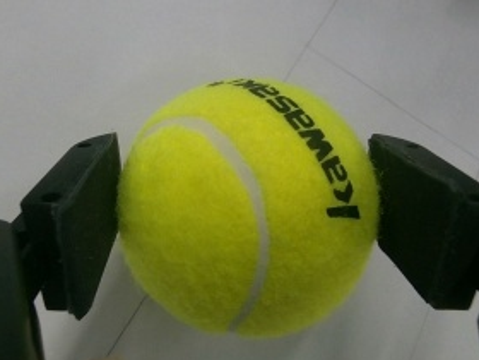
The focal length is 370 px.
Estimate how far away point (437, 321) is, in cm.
13.8
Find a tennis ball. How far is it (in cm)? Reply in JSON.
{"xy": [247, 187], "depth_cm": 6.2}
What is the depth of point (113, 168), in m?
0.098
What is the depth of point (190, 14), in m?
0.154
